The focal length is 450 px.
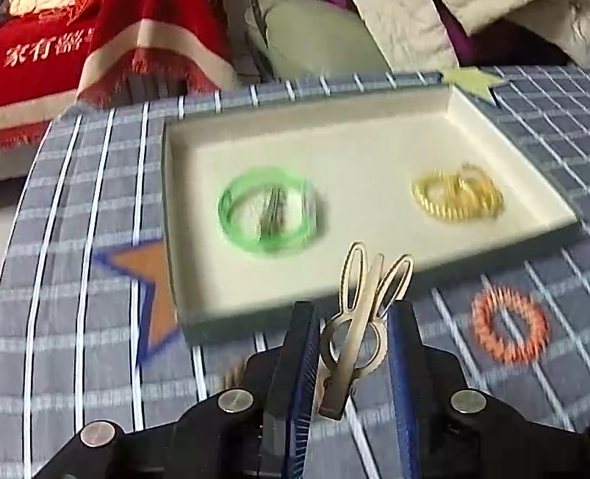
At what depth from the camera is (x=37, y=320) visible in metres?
0.275

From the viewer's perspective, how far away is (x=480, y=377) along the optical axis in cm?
24.4

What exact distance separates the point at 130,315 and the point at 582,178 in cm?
40.4

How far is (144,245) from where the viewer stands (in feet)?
1.064

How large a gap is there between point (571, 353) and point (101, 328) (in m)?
0.303

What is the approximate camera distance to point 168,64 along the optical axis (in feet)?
2.840

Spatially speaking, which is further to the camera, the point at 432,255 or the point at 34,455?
the point at 432,255

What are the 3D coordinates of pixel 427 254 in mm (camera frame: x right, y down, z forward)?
(92, 11, 309)

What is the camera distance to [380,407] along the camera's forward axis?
0.238 metres

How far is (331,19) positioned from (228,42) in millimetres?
244

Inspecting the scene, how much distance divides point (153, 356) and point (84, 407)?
56 millimetres

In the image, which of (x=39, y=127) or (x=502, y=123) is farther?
(x=39, y=127)

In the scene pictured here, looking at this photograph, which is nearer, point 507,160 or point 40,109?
point 507,160

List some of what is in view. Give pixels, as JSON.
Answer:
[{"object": "shallow tray", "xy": [188, 284]}, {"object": "beige rabbit-eared hair clip", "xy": [361, 328]}]

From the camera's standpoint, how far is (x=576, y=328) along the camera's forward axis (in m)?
0.260

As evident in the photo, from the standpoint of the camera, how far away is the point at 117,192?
365mm

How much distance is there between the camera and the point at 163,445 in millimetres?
80

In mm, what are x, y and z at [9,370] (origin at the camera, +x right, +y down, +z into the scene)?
(-189, 89, 247)
